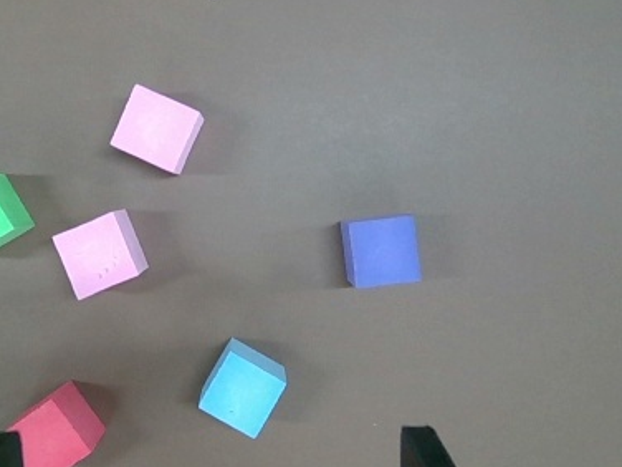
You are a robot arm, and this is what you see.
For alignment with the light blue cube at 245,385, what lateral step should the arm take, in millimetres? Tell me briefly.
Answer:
From here, 6 millimeters to the right.
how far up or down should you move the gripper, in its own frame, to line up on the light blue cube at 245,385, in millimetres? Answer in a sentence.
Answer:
It's 148 millimeters down.
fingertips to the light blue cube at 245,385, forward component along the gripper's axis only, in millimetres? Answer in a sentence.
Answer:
It's 399 millimeters.
